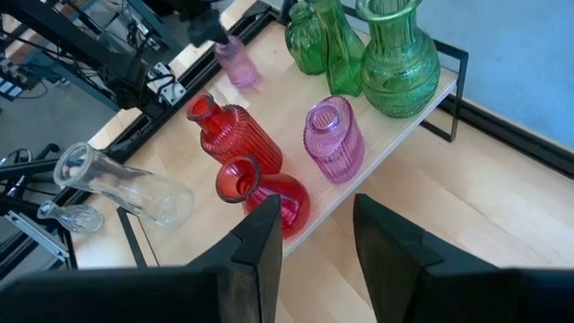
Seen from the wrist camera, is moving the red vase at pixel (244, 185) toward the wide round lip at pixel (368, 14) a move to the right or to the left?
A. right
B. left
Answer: A.
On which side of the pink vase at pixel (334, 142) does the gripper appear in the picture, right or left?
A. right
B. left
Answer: B.
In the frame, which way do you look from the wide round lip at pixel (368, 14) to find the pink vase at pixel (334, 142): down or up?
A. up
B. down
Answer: B.
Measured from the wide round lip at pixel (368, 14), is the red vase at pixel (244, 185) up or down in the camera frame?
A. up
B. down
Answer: B.
